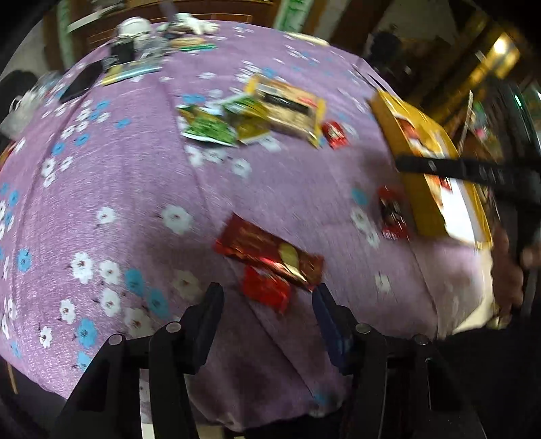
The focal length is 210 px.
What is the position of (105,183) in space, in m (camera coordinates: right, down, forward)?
(-0.151, -0.046, 0.148)

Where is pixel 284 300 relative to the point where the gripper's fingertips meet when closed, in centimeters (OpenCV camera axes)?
(1.3, 1.3, 1.1)

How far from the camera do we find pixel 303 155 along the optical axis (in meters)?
0.213

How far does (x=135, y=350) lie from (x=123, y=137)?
214mm

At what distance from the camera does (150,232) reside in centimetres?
14.4

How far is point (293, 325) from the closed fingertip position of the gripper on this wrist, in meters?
0.040

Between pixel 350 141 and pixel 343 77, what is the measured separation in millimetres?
270

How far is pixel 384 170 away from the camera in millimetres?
247

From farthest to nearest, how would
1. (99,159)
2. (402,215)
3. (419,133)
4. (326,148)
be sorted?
1. (419,133)
2. (326,148)
3. (402,215)
4. (99,159)

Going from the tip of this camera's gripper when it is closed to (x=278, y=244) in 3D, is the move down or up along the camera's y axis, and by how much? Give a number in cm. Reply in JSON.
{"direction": "up", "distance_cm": 2.6}

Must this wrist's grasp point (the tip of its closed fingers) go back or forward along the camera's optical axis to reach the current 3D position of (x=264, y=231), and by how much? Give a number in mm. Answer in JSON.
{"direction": "forward", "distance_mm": 28}

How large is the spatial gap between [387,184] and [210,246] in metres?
0.231

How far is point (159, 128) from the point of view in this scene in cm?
18.4

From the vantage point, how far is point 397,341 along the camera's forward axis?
0.218ft

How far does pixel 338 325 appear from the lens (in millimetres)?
78

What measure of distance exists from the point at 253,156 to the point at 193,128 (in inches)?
2.58

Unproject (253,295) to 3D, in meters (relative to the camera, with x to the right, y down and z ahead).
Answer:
(-0.010, 0.043, 0.140)

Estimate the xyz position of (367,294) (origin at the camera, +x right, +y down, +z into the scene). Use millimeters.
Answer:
(91, 56, 168)

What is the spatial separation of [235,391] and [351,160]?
0.877 ft

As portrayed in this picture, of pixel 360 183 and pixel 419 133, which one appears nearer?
pixel 360 183

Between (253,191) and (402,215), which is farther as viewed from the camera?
(402,215)

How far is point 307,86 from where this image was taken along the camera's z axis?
290mm

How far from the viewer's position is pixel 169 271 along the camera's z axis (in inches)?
5.39

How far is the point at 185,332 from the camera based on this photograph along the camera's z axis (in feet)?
0.239

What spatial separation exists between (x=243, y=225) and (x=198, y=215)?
0.038 metres

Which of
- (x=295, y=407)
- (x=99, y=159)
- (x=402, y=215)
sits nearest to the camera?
(x=295, y=407)

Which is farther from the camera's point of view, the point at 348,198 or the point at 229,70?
the point at 229,70
